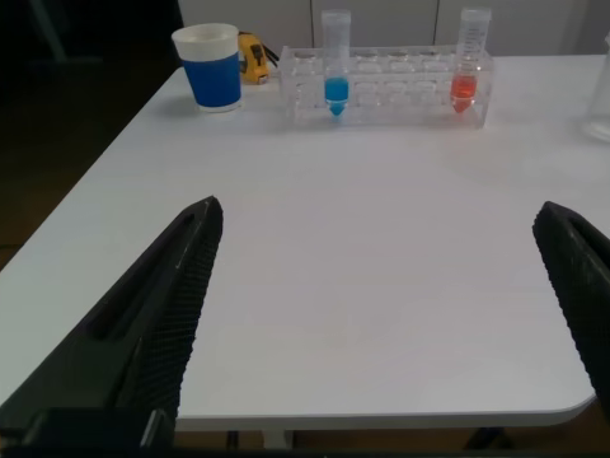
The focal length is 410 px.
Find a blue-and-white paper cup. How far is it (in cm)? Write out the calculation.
Position in the image: (207, 45)
Opposite edges: (204, 24), (207, 111)
Span in the image = sqrt((207 - 204)^2 + (111 - 24)^2) = 87 px
Actual span ≈ 10.6 cm
Distance = focal length * actual span / span in the image = 410 * 10.6 / 87 = 50.0 cm
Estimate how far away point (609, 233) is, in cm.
33.7
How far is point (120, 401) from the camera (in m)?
0.065
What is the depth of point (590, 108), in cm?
46.6
